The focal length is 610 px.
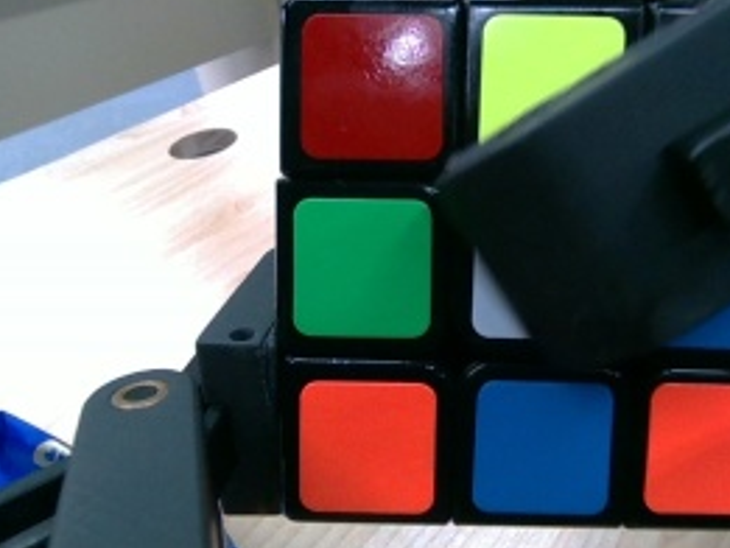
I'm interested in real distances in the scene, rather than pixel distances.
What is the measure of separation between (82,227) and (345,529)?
0.898 feet

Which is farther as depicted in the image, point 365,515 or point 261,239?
point 261,239

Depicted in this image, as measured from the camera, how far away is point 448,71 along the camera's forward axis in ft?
0.21

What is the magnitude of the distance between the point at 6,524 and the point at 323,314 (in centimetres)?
3.9

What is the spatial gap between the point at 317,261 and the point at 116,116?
172.1 centimetres

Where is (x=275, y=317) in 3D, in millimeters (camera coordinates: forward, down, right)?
(80, 6, -11)

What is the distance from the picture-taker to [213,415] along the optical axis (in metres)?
0.07

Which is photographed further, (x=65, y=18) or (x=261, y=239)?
(x=65, y=18)

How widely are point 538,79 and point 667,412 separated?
4.0 centimetres

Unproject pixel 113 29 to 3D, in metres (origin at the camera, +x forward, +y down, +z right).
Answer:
(1.549, -0.593, -0.600)

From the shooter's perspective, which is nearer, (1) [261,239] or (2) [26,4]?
(1) [261,239]

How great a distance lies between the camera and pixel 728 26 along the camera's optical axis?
0.160 feet

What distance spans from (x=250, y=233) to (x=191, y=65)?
5.014ft

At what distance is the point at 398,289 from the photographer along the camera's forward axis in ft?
0.23

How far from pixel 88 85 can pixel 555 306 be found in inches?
67.13

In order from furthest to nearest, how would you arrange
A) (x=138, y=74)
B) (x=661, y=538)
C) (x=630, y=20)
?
(x=138, y=74) > (x=661, y=538) > (x=630, y=20)

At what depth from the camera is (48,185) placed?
17.51 inches

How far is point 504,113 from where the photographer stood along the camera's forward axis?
2.54 inches

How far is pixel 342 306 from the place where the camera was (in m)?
0.07

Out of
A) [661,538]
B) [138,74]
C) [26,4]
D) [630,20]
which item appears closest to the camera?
[630,20]

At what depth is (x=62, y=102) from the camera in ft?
5.01

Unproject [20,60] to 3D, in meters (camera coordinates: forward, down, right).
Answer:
(1.439, -0.472, -0.749)

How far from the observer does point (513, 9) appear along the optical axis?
0.06 metres
